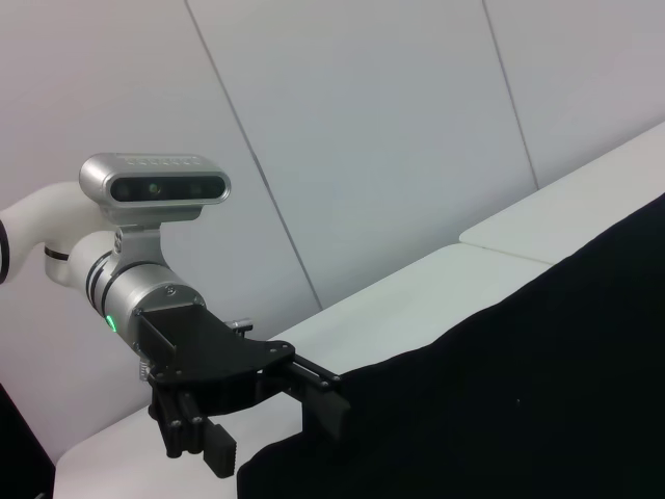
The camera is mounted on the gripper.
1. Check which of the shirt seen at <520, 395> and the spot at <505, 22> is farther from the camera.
It's the spot at <505, 22>.
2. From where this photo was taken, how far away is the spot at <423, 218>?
Close to 95.0 cm.
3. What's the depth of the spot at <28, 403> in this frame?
I'd say 80.9 cm.
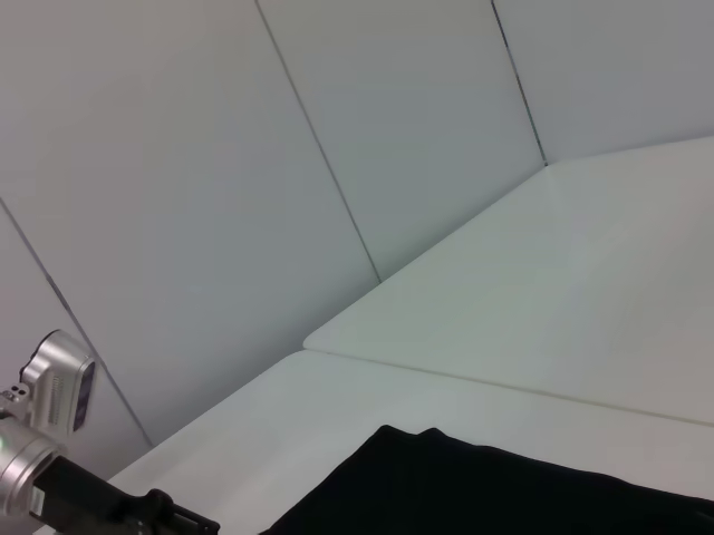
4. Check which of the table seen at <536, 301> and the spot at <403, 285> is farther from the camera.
It's the spot at <403, 285>.
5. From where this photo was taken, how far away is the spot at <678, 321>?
Close to 56.2 cm.
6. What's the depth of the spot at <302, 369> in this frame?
I'd say 80.8 cm.
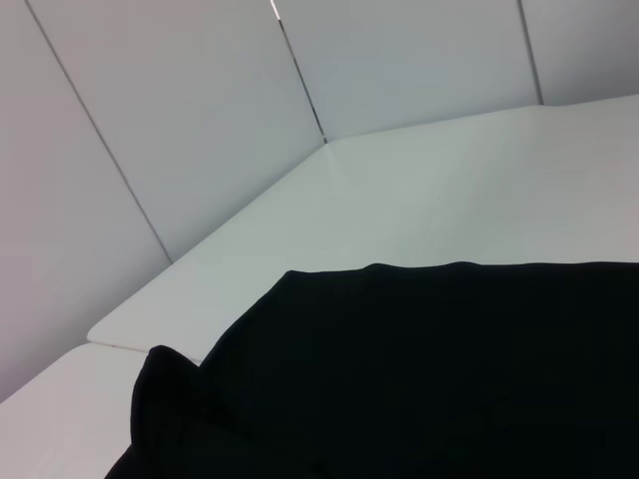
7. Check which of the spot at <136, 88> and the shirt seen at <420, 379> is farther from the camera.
It's the spot at <136, 88>.
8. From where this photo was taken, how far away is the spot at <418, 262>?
Close to 60.8 cm.
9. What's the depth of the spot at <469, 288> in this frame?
I'd say 52.7 cm.
